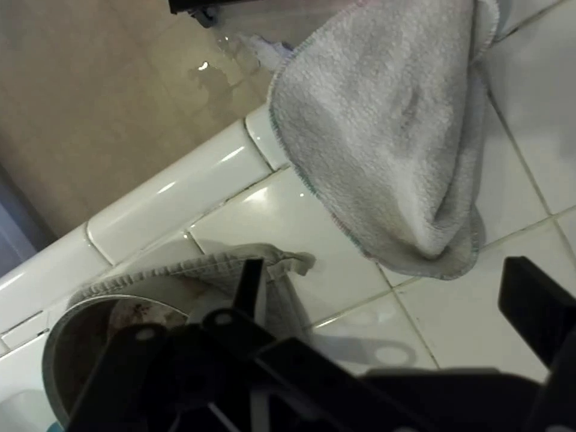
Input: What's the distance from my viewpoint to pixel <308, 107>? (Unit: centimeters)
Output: Approx. 27.5 centimeters.
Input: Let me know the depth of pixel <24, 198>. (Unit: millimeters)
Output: Approx. 1540 millimeters.
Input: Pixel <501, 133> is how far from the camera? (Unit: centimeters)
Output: Approx. 26.0 centimeters.
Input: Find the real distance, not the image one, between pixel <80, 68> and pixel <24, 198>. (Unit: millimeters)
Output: Approx. 506 millimeters.
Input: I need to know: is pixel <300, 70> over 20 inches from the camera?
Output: Nope.
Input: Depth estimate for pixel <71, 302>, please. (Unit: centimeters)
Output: Approx. 36.7 centimeters.
